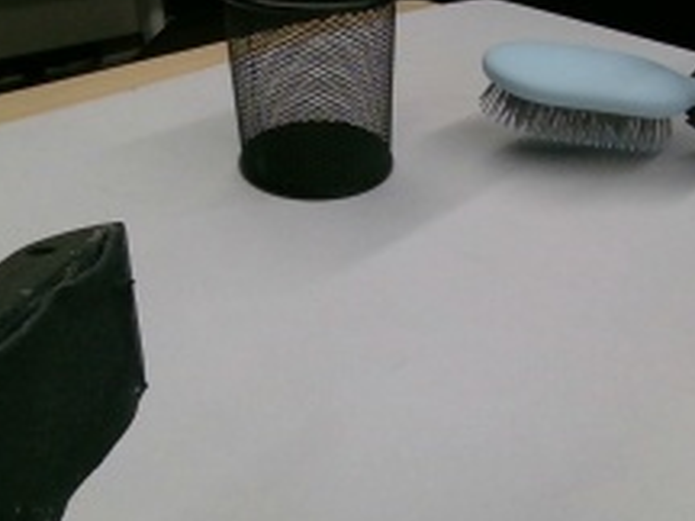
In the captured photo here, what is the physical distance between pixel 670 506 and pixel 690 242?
0.162 m

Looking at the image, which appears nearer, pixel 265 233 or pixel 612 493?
pixel 612 493

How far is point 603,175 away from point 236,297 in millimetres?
220

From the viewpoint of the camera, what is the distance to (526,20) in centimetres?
63.2

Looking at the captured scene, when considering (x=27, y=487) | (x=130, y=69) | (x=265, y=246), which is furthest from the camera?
(x=130, y=69)

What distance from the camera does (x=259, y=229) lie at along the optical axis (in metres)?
0.334

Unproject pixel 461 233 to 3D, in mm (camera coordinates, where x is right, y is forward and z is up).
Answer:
(55, 332, 13)

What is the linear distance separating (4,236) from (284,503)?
0.650 feet

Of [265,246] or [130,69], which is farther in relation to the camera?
[130,69]

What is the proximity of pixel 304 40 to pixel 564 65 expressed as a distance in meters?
0.152

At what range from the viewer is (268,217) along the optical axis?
345 millimetres

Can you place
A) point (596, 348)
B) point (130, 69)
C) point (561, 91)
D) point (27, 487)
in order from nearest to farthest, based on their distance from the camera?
1. point (27, 487)
2. point (596, 348)
3. point (561, 91)
4. point (130, 69)

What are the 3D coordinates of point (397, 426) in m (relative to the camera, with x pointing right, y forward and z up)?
(0.017, 0.234, -0.055)

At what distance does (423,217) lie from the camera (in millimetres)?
343

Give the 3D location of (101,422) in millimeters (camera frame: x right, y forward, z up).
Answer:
(-28, 84, -19)

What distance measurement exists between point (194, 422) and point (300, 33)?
16.9cm

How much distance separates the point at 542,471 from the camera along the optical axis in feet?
0.715

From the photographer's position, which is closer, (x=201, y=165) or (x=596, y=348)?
(x=596, y=348)

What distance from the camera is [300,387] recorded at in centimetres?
25.0

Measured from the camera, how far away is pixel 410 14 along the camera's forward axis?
0.633 m

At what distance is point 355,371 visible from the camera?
25.6 cm

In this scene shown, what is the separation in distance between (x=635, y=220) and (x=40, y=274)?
320 mm

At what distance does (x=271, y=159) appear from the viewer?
1.147 feet
